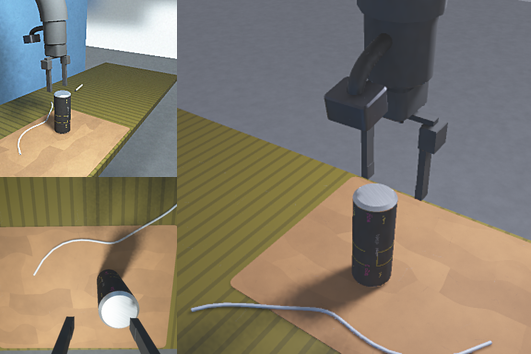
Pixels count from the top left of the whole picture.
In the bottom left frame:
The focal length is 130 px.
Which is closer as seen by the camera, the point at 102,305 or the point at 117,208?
the point at 102,305

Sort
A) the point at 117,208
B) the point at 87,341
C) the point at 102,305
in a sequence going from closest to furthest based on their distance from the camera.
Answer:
1. the point at 102,305
2. the point at 117,208
3. the point at 87,341

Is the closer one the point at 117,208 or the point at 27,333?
the point at 117,208

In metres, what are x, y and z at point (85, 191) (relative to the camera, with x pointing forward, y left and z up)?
(0.258, 0.006, 0.151)

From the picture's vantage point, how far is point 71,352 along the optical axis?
1052 mm

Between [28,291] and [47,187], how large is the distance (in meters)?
0.233

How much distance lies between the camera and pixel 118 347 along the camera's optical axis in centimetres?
32.1

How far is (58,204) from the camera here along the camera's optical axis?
265mm

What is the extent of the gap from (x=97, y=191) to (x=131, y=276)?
0.195m

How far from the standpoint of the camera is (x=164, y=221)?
26.0 centimetres

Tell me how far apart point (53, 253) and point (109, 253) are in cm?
12.4

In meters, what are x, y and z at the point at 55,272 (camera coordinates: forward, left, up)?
(0.292, 0.076, -0.016)

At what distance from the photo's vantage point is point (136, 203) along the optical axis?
0.256 metres

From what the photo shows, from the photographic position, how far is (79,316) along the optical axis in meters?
0.310

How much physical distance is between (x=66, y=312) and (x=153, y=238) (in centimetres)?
26.2

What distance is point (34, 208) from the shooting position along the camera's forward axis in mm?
269

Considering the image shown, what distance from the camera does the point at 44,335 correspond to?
32.5 centimetres

